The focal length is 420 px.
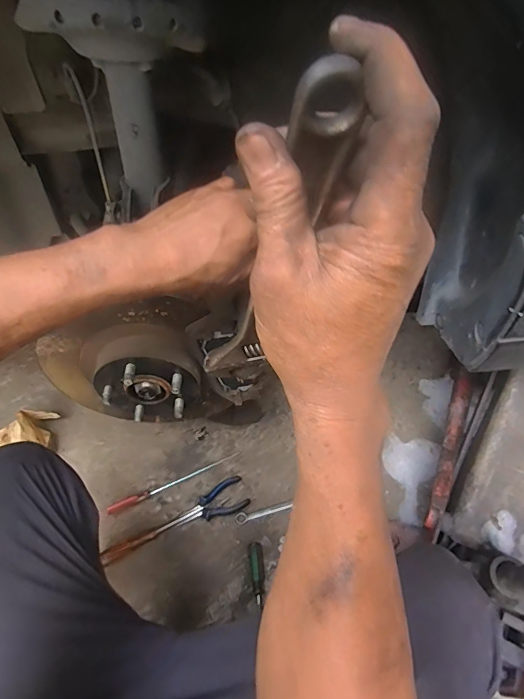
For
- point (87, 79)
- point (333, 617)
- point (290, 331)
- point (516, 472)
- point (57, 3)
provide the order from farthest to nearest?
point (516, 472)
point (87, 79)
point (57, 3)
point (333, 617)
point (290, 331)

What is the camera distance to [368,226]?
0.516ft

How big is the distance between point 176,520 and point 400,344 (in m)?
0.643

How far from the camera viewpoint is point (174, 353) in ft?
1.770

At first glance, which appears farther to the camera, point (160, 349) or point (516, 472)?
point (516, 472)

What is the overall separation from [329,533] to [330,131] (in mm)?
179

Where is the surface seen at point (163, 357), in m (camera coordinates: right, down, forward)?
(-0.125, 0.010, 0.543)

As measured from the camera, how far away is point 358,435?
196mm

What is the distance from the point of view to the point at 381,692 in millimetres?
199

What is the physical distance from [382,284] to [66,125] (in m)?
0.640

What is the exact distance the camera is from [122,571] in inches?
29.97

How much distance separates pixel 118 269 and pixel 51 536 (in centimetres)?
35.8

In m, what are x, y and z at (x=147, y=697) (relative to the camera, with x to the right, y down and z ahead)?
(-0.105, 0.321, 0.392)

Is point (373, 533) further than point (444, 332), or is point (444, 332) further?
point (444, 332)

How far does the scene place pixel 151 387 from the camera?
1.863ft

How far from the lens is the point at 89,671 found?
0.411 m

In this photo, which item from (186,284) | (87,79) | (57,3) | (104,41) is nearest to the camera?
(186,284)

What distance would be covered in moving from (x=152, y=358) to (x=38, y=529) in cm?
23.3

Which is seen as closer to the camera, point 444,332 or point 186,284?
point 186,284

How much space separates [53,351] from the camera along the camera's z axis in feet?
1.820

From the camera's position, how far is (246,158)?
17.1 cm

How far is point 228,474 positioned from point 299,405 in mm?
705

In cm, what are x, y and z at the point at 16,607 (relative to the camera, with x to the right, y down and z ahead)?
(-24.9, 26.3, 43.9)
